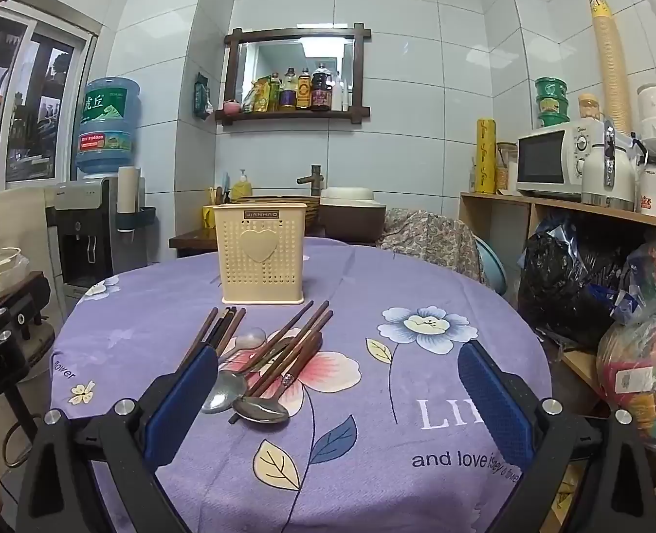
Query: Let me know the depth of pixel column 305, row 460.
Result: about 183 mm
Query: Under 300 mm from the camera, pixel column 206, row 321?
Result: no
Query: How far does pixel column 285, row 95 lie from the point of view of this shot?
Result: about 1250 mm
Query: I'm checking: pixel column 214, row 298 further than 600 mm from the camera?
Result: no
